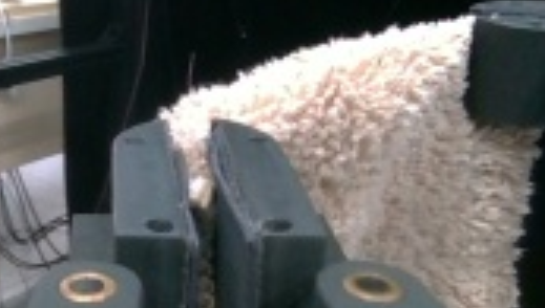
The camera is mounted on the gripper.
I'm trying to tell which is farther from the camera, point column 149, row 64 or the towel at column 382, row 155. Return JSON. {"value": "point column 149, row 64"}
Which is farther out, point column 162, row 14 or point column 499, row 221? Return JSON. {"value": "point column 162, row 14"}
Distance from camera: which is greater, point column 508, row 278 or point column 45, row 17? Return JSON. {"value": "point column 45, row 17"}
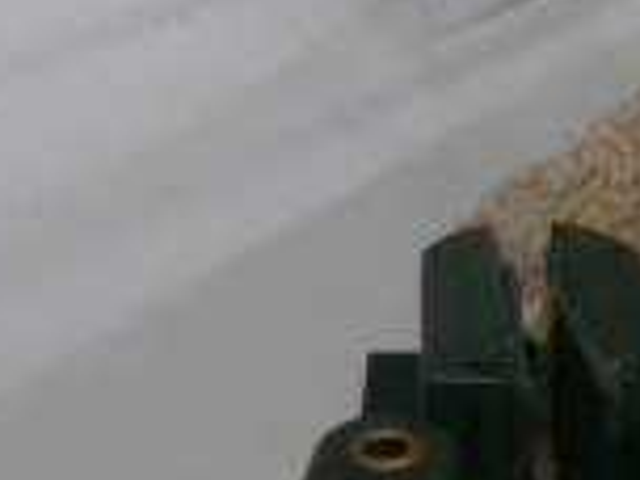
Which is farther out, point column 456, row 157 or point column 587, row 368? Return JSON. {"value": "point column 456, row 157"}
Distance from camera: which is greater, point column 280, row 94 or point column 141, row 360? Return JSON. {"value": "point column 280, row 94"}
